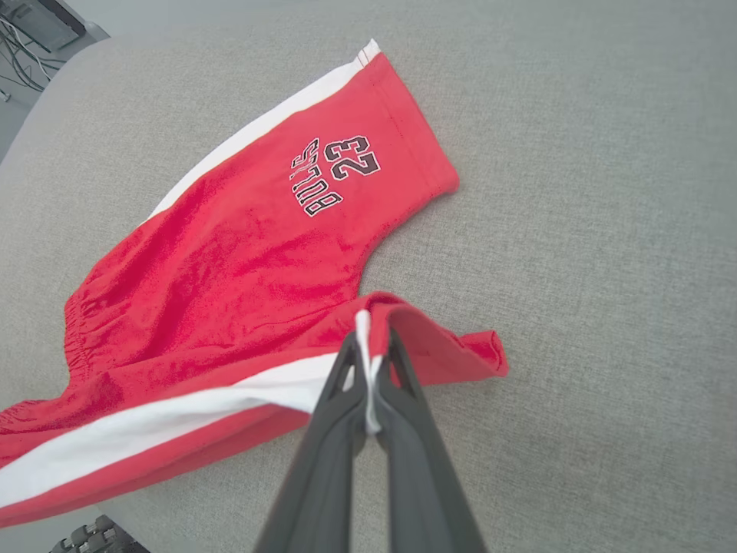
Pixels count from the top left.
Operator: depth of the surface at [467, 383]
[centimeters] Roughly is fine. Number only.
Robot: 19
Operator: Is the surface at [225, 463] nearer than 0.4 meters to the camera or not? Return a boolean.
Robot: true
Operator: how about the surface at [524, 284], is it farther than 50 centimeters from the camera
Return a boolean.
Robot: false
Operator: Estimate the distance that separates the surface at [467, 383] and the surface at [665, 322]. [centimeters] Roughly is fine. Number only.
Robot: 10
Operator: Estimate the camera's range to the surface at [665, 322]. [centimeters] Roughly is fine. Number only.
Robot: 18
